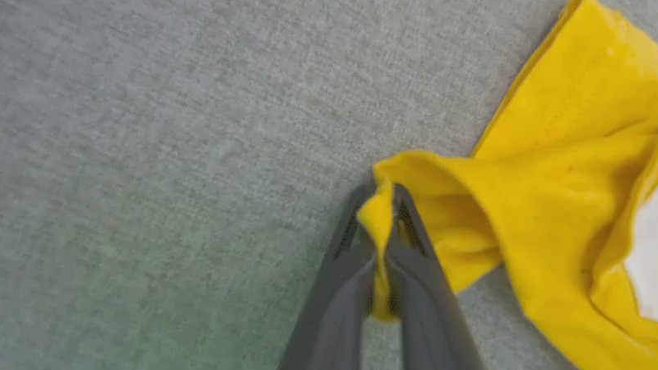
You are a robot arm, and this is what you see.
Guess how far the surface at (261,141) is from the lens.
(A) 0.070 m
(B) 0.099 m
(B)
the camera and the surface at (137,124) less than 0.2 m apart?
(A) No
(B) Yes
(B)
Tell me how far into the scene the surface at (504,205) sits, measured from the camera.
(A) 0.026 m
(B) 0.098 m
(C) 0.050 m
(B)
